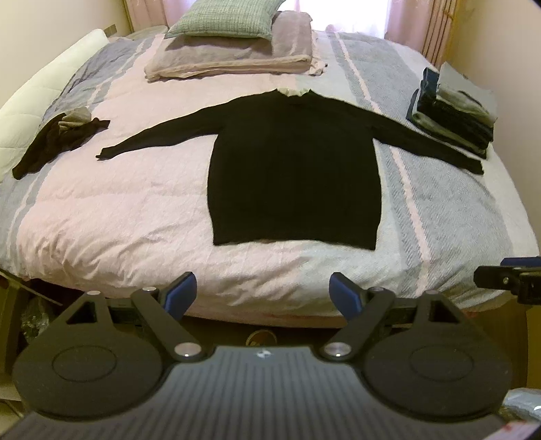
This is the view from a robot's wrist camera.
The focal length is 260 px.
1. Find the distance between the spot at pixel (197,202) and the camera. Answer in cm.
56.3 cm, roughly.
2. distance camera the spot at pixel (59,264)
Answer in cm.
Estimated at 51.9 cm.
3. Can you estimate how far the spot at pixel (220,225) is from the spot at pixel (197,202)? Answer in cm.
That's roughly 9.0 cm.
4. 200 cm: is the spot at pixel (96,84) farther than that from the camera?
No
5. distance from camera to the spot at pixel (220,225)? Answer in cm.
About 52.2 cm.
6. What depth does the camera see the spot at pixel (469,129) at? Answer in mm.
The depth is 590 mm.
